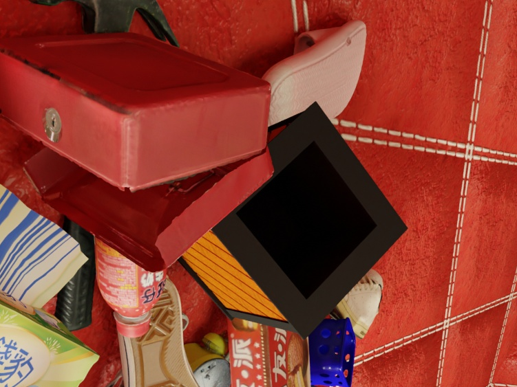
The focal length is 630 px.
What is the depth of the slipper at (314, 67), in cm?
69.8
